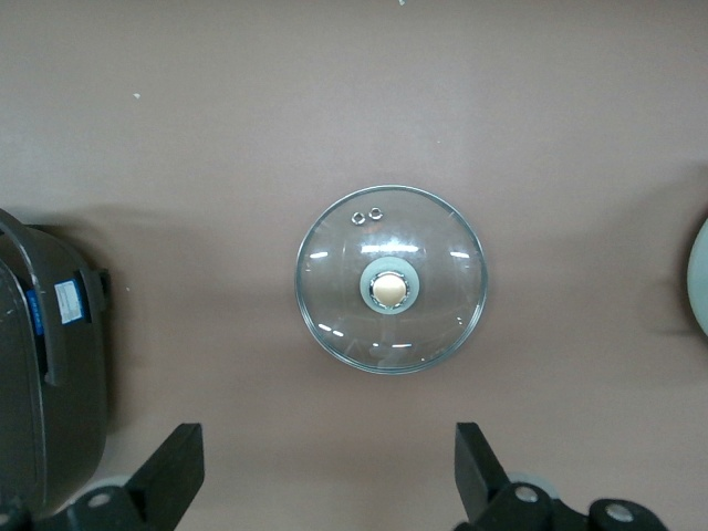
[INFO] the lid @ (391,279) distance from lens: 51.3 centimeters
[INFO] real distance the lid @ (391,279) to the spot at (520,175): 20.0 centimeters
[INFO] distant one of the spot at (235,39), the spot at (4,289): the spot at (235,39)
[INFO] the spot at (103,77) / the spot at (4,289) distance: 28.0 centimeters
